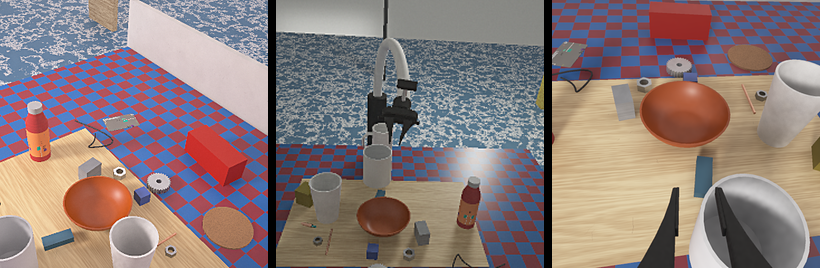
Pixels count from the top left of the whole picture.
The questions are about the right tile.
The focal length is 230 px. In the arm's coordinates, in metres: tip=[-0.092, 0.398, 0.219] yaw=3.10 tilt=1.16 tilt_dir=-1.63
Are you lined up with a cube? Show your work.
Cube: pixel (690, 77)
Spot straight below the gripper: (683, 243)
Offset right in the image ~ 0.011 m
Offset up in the image ~ 0.273 m
Image right, in the arm's axes = (cos(yaw), sin(yaw)) = (cos(3.10), sin(3.10)) = (-0.999, 0.042)
Image up, in the arm's axes = (-sin(yaw), cos(yaw)) = (-0.042, -0.999)
Move = offset right * image right + offset up * image up = 0.011 * (-0.999, 0.042) + 0.273 * (-0.042, -0.999) = (-0.022, -0.272) m
New position = tip + move = (-0.092, 0.398) + (-0.022, -0.272) = (-0.114, 0.126) m
Distance to move = sqrt((-0.022)**2 + (-0.272)**2) = 0.273 m
Lined up (within 0.02 m)? 0.273 >= 0.02, so no
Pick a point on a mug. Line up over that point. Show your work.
Mug: pixel (758, 219)
Spot straight below the gripper: (683, 243)
Offset right in the image ~ 0.078 m
Offset up in the image ~ 0.017 m
Image right, in the arm's axes = (cos(yaw), sin(yaw)) = (cos(3.10), sin(3.10)) = (-0.999, 0.042)
Image up, in the arm's axes = (-sin(yaw), cos(yaw)) = (-0.042, -0.999)
Move = offset right * image right + offset up * image up = 0.078 * (-0.999, 0.042) + 0.017 * (-0.042, -0.999) = (-0.079, -0.014) m
New position = tip + move = (-0.092, 0.398) + (-0.079, -0.014) = (-0.171, 0.384) m
Distance to move = sqrt((-0.079)**2 + (-0.014)**2) = 0.080 m
Lined up already (within 0.02 m)? 0.080 >= 0.02, so no
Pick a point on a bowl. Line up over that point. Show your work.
Bowl: pixel (684, 114)
Spot straight below the gripper: (683, 243)
Offset right in the image ~ 0.001 m
Offset up in the image ~ 0.199 m
Image right, in the arm's axes = (cos(yaw), sin(yaw)) = (cos(3.10), sin(3.10)) = (-0.999, 0.042)
Image up, in the arm's axes = (-sin(yaw), cos(yaw)) = (-0.042, -0.999)
Move = offset right * image right + offset up * image up = 0.001 * (-0.999, 0.042) + 0.199 * (-0.042, -0.999) = (-0.009, -0.199) m
New position = tip + move = (-0.092, 0.398) + (-0.009, -0.199) = (-0.101, 0.199) m
Distance to move = sqrt((-0.009)**2 + (-0.199)**2) = 0.199 m
Lined up already (within 0.02 m)? 0.199 >= 0.02, so no
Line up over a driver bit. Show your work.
Driver bit: pixel (748, 99)
Spot straight below the gripper: (683, 243)
Offset right in the image ~ 0.118 m
Offset up in the image ~ 0.245 m
Image right, in the arm's axes = (cos(yaw), sin(yaw)) = (cos(3.10), sin(3.10)) = (-0.999, 0.042)
Image up, in the arm's axes = (-sin(yaw), cos(yaw)) = (-0.042, -0.999)
Move = offset right * image right + offset up * image up = 0.118 * (-0.999, 0.042) + 0.245 * (-0.042, -0.999) = (-0.128, -0.240) m
New position = tip + move = (-0.092, 0.398) + (-0.128, -0.240) = (-0.220, 0.158) m
Distance to move = sqrt((-0.128)**2 + (-0.240)**2) = 0.272 m
Lined up already (within 0.02 m)? 0.272 >= 0.02, so no
